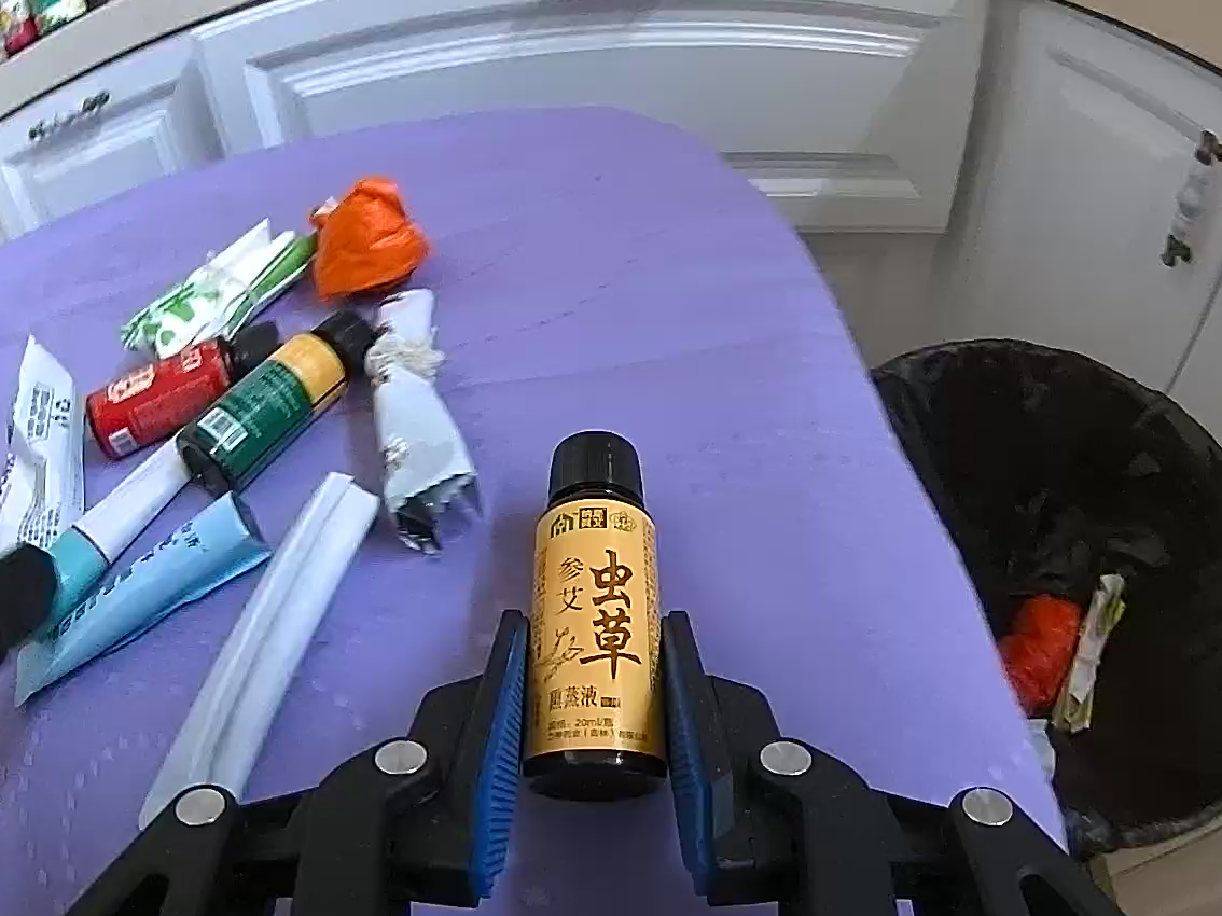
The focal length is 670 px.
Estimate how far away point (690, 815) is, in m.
0.075
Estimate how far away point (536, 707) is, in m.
0.101
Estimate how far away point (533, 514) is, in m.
0.155
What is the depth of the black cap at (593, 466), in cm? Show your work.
Physical size ≈ 1.8 cm
Opposite edges: (550, 464), (640, 469)
Size in the image = √((640 − 550)² + (469 − 464)²) = 90 px
Depth = focal length × physical size ÷ size in the image = 670 × 1.8 ÷ 90 = 13.4 cm
